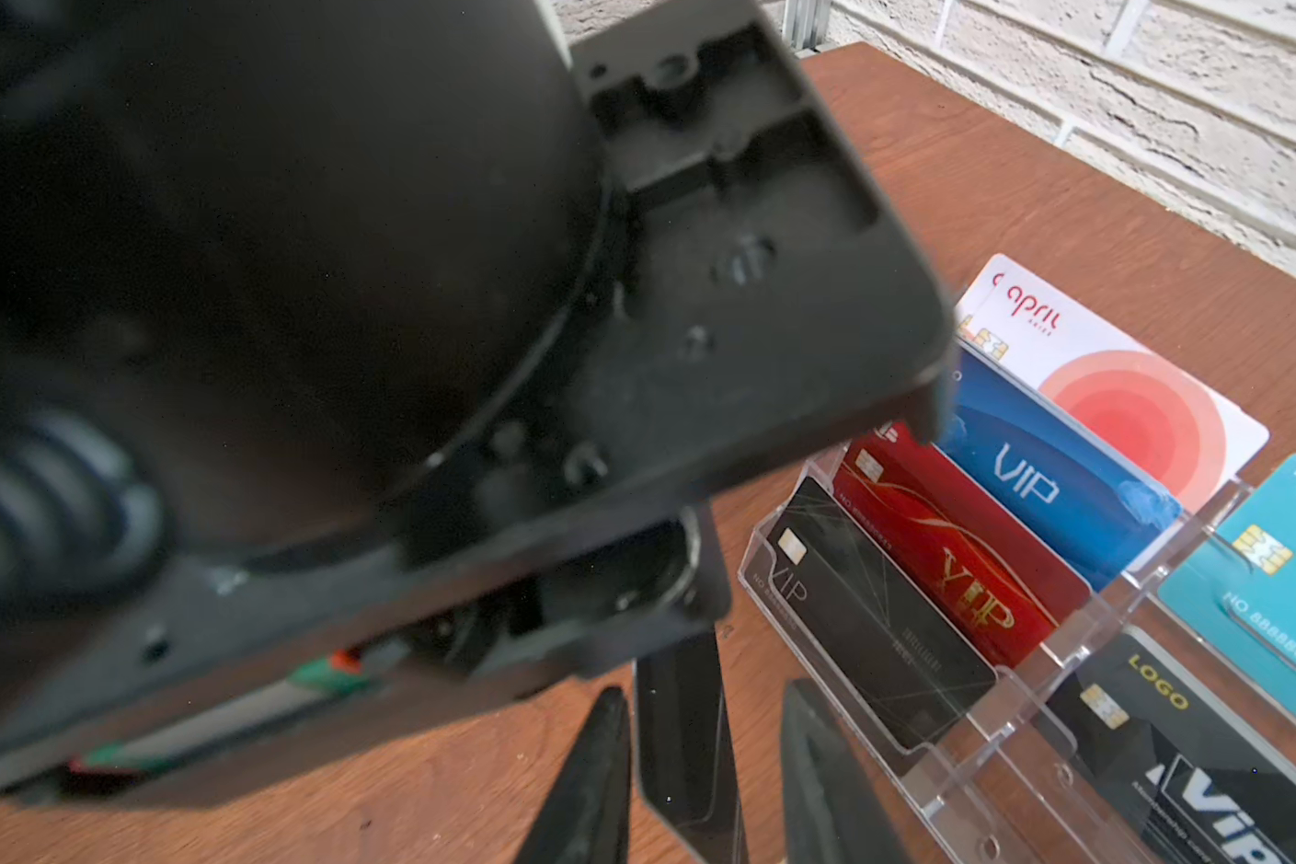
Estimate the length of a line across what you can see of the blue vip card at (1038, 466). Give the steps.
Physical span ≈ 3.7 cm
Endpoints: (1004, 505), (1076, 425)
Apparent span = √((1076 − 1004)² + (505 − 425)²) = 108 px
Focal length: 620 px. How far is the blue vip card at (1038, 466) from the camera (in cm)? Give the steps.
Depth = focal length × physical span / apparent span = 620 × 3.7 / 108 = 21.2 cm
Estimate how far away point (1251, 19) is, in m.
0.391
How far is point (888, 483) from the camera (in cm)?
23.3
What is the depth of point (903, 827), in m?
0.208
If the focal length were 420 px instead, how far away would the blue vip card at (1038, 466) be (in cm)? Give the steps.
Depth = focal length × physical span / apparent span = 420 × 3.7 / 108 = 14.4 cm
